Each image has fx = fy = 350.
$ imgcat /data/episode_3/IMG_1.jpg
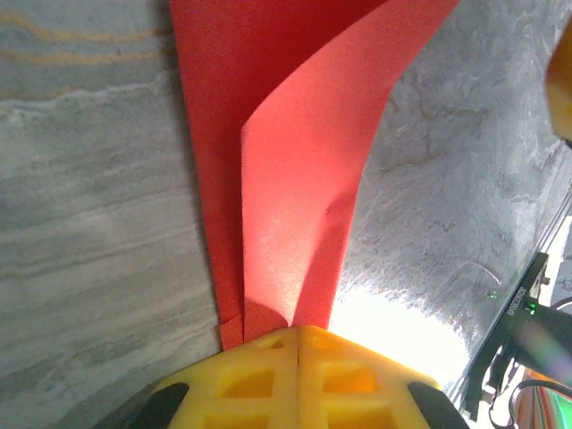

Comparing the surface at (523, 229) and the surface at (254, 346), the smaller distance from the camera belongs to the surface at (254, 346).
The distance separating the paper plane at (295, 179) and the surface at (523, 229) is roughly 29.2 cm.
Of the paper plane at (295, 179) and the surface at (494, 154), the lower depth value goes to the paper plane at (295, 179).
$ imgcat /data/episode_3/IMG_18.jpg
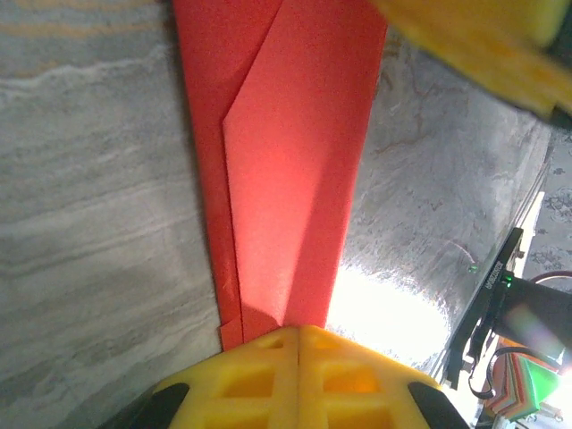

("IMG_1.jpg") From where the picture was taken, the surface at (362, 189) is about 10.2 cm away.
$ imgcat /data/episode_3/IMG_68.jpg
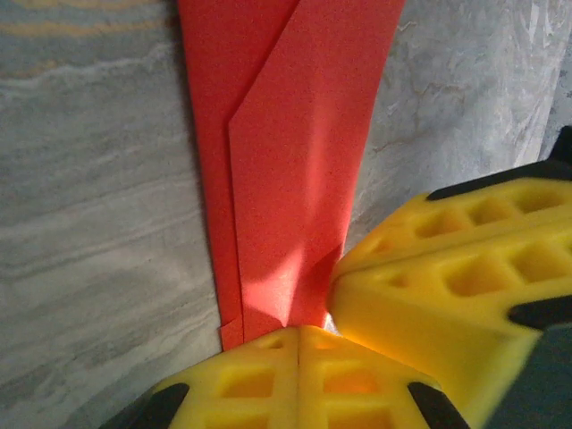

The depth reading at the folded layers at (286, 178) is 7.4 cm.
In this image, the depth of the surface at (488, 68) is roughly 17.7 cm.
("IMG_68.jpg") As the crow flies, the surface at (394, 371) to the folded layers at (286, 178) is 4.4 cm.
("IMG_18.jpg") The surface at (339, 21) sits 7.3 cm from the camera.
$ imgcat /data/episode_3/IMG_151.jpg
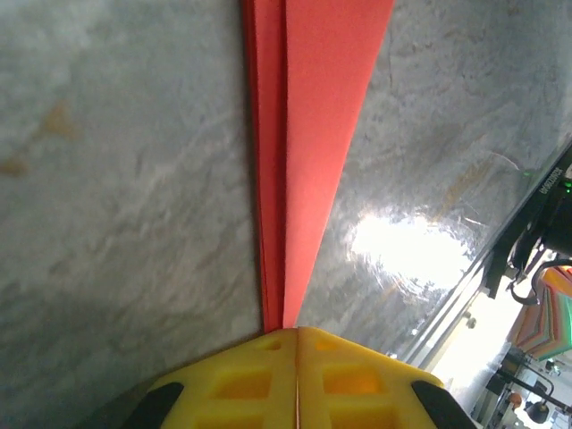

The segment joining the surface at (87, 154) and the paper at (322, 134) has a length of 4.7 cm.
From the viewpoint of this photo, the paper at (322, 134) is 7.8 cm away.
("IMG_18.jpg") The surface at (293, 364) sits 7.0 cm from the camera.
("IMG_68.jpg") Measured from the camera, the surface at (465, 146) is 18.0 cm away.
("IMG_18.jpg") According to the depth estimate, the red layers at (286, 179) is 7.5 cm from the camera.
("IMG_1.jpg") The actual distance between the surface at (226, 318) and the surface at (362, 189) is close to 5.3 cm.
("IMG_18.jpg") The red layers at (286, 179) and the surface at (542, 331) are 35.0 cm apart.
